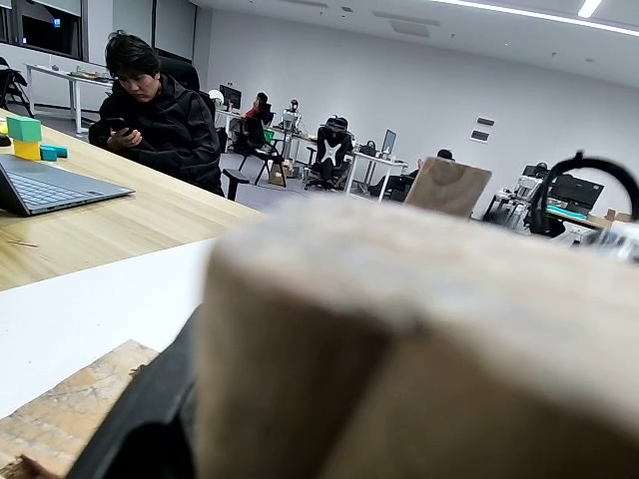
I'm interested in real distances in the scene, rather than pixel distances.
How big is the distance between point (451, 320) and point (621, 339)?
0.04m

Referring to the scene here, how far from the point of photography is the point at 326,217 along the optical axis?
68 millimetres

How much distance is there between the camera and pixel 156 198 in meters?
0.64

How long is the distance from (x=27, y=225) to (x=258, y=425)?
0.57m

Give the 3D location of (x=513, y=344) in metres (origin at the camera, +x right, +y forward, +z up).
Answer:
(0.028, 0.047, -0.013)

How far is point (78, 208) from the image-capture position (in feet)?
1.66

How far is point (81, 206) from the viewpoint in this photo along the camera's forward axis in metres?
0.52

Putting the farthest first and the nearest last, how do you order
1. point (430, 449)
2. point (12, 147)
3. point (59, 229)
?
point (12, 147), point (59, 229), point (430, 449)

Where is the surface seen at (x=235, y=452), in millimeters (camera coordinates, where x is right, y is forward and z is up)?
(-16, 52, -32)

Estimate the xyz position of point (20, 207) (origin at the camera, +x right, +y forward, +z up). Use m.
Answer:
(-0.458, 0.443, 0.085)

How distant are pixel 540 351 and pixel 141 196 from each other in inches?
28.68

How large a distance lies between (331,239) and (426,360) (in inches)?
1.10

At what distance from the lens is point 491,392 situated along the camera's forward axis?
0.04m

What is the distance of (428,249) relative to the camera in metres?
0.06

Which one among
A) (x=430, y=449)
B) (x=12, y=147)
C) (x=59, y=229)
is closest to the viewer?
(x=430, y=449)

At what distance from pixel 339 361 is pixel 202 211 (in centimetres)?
66.5

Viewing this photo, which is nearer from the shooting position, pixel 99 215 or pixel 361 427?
pixel 361 427

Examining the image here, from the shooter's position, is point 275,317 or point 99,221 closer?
point 275,317

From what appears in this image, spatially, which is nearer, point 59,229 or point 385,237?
point 385,237

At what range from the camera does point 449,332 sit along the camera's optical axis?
46 mm

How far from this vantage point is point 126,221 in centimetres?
50.9

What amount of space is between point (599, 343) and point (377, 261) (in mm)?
41

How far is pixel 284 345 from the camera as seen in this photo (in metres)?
0.05
